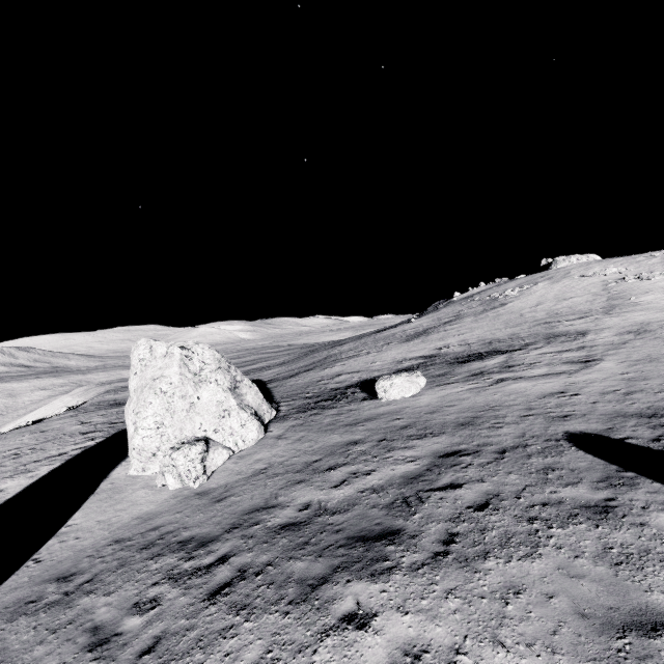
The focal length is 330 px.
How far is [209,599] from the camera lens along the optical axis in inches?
267

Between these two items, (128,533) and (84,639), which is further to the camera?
(128,533)

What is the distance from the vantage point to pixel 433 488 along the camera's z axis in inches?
332

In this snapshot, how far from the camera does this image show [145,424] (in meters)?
13.2

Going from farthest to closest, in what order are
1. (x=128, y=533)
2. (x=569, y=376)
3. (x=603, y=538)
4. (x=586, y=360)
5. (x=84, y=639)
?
1. (x=586, y=360)
2. (x=569, y=376)
3. (x=128, y=533)
4. (x=84, y=639)
5. (x=603, y=538)

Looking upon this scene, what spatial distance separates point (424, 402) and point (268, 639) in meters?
12.0

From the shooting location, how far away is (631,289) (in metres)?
36.1

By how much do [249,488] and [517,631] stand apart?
890 cm

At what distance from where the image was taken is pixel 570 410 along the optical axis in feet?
38.7

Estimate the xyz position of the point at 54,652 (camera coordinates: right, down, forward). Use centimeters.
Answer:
(-563, 649, 673)

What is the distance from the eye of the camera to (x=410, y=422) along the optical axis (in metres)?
13.5

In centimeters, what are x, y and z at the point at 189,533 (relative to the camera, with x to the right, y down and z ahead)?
(-413, 584, 960)

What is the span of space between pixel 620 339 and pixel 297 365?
34395 mm

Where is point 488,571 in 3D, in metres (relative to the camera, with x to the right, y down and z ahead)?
(2.64, 4.04, 5.61)

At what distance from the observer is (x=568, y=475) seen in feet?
25.9

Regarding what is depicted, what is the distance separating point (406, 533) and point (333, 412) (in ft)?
36.0

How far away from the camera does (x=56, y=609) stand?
8000 mm

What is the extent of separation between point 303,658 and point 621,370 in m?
17.1

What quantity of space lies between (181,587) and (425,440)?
26.2 ft

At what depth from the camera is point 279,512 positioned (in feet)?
30.5

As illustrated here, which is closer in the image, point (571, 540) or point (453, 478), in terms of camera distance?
point (571, 540)

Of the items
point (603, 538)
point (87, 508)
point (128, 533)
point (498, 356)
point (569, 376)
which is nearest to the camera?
point (603, 538)

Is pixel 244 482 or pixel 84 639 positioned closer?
pixel 84 639
